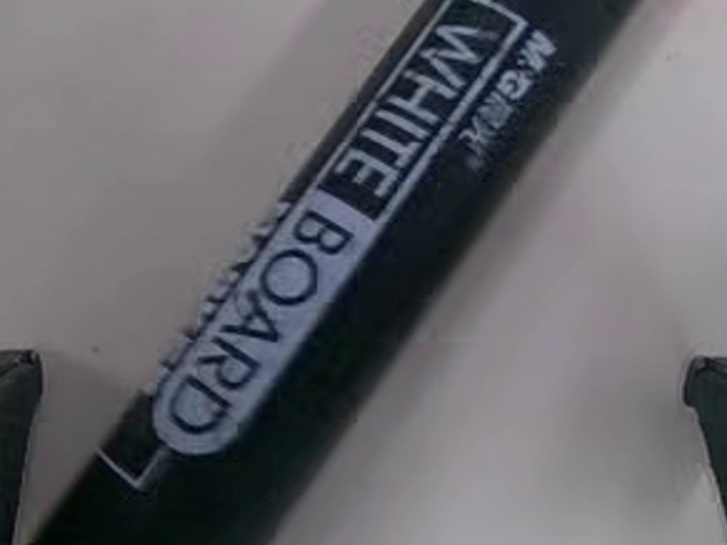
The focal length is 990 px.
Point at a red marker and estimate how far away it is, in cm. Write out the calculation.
Location: (163, 526)
Endpoints: (332, 130), (476, 229)
Apparent size = √((476 - 332)² + (229 - 130)²) = 175 px
Actual size ≈ 1.7 cm
Depth = focal length × actual size / apparent size = 990 × 1.7 / 175 = 9.6 cm
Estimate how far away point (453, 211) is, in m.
0.096
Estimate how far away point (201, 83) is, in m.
0.110
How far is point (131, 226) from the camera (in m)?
0.108
